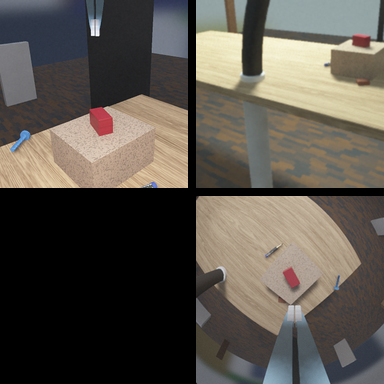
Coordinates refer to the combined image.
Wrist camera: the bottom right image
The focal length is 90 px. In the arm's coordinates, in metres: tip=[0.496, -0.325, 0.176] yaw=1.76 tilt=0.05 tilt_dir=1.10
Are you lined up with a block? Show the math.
Block: pixel (291, 277)
Going straight down, the gripper lands at: (292, 277)
Error right in the image ≈ -0.003 m
Error up in the image ≈ 0.000 m
Image right, in the arm's axes = (cos(yaw), sin(yaw)) = (cos(1.76), sin(1.76)) = (-0.188, 0.982)
Image up, in the arm's axes = (-sin(yaw), cos(yaw)) = (-0.982, -0.188)
Move = error right · image right + error up · image up = -0.003 · (-0.188, 0.982) + 0.000 · (-0.982, -0.188) = (0.001, -0.003) m
Target = tip + move = (0.496, -0.325) + (0.001, -0.003) = (0.497, -0.328) m
Distance to move = √(0.001² + (-0.003)²) = 0.003 m
Lined up (within 0.02 m)? 0.003 < 0.02, so yes
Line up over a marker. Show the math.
Marker: pixel (272, 250)
Going straight down, the gripper lands at: (292, 277)
Error right in the image ≈ -0.082 m
Error up in the image ≈ 0.089 m
Image right, in the arm's axes = (cos(yaw), sin(yaw)) = (cos(1.76), sin(1.76)) = (-0.188, 0.982)
Image up, in the arm's axes = (-sin(yaw), cos(yaw)) = (-0.982, -0.188)
Move = error right · image right + error up · image up = -0.082 · (-0.188, 0.982) + 0.089 · (-0.982, -0.188) = (-0.072, -0.097) m
Target = tip + move = (0.496, -0.325) + (-0.072, -0.097) = (0.424, -0.422) m
Distance to move = √((-0.072)² + (-0.097)²) = 0.121 m
Lined up before the move (within 0.02 m)? 0.121 ≥ 0.02, so no
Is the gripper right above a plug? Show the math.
Plug: pixel (281, 300)
Going straight down, the gripper lands at: (292, 277)
Error right in the image ≈ -0.053 m
Error up in the image ≈ -0.147 m
Image right, in the arm's axes = (cos(yaw), sin(yaw)) = (cos(1.76), sin(1.76)) = (-0.188, 0.982)
Image up, in the arm's axes = (-sin(yaw), cos(yaw)) = (-0.982, -0.188)
Move = error right · image right + error up · image up = -0.053 · (-0.188, 0.982) + (-0.147) · (-0.982, -0.188) = (0.154, -0.024) m
Target = tip + move = (0.496, -0.325) + (0.154, -0.024) = (0.650, -0.349) m
Distance to move = √(0.154² + (-0.024)²) = 0.156 m
Lined up (within 0.02 m)? 0.156 ≥ 0.02, so no
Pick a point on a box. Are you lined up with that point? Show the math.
Box: pixel (300, 268)
Going straight down, the gripper lands at: (292, 277)
Error right in the image ≈ 0.029 m
Error up in the image ≈ 0.020 m
Image right, in the arm's axes = (cos(yaw), sin(yaw)) = (cos(1.76), sin(1.76)) = (-0.188, 0.982)
Image up, in the arm's axes = (-sin(yaw), cos(yaw)) = (-0.982, -0.188)
Move = error right · image right + error up · image up = 0.029 · (-0.188, 0.982) + 0.020 · (-0.982, -0.188) = (-0.025, 0.025) m
Target = tip + move = (0.496, -0.325) + (-0.025, 0.025) = (0.471, -0.300) m
Distance to move = √((-0.025)² + 0.025²) = 0.035 m
Lined up (within 0.02 m)? 0.035 ≥ 0.02, so no
